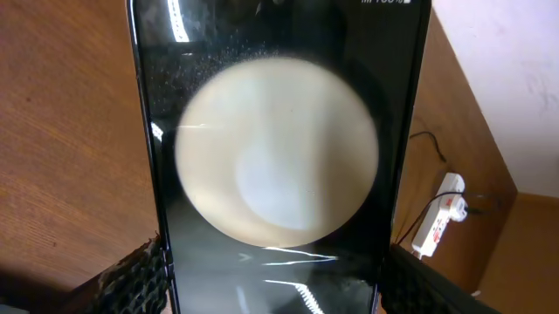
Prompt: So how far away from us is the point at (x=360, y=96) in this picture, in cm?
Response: around 8.4 cm

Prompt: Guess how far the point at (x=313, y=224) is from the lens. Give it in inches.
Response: around 3.7 in

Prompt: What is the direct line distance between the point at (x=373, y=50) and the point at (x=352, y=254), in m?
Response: around 0.066 m

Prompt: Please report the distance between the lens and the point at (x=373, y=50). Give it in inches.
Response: around 3.2 in

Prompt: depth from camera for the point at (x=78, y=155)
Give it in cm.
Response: around 29.6 cm

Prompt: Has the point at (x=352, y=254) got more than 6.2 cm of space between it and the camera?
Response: yes

